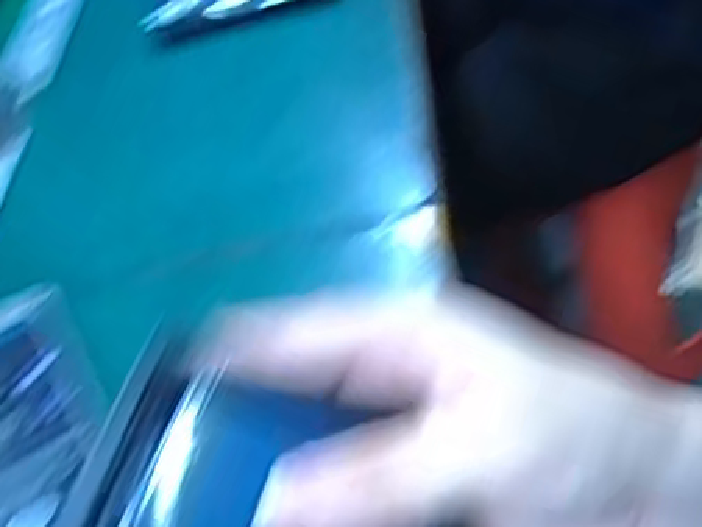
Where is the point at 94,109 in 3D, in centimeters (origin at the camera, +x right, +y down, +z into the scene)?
(-19.0, -11.6, 69.7)

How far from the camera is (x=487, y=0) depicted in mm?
803

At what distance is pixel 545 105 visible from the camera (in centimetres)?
87.9

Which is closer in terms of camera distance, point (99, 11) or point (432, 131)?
point (432, 131)

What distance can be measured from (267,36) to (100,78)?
5.22 inches

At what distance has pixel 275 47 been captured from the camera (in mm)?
706

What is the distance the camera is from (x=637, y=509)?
24.4 centimetres

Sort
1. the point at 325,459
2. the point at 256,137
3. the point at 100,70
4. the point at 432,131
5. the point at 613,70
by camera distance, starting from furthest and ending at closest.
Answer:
the point at 613,70 → the point at 100,70 → the point at 256,137 → the point at 432,131 → the point at 325,459

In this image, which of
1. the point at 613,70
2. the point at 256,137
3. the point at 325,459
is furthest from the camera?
the point at 613,70

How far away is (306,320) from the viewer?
265 millimetres

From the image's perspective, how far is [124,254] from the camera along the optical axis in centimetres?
58.2

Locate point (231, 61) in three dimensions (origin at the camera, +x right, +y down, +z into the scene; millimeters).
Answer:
(-91, -157, 705)

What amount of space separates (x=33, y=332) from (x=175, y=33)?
1.069ft

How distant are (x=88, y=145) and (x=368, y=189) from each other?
233 mm

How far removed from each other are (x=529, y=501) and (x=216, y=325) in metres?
0.101

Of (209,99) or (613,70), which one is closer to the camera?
(209,99)

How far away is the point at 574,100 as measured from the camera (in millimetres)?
861

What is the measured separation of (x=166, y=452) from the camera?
0.784 ft

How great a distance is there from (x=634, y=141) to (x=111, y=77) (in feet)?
1.617

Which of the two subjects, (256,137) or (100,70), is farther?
(100,70)

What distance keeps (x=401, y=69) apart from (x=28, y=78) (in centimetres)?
31.6

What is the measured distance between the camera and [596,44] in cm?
79.6

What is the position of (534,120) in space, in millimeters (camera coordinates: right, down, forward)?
(187, -146, 901)
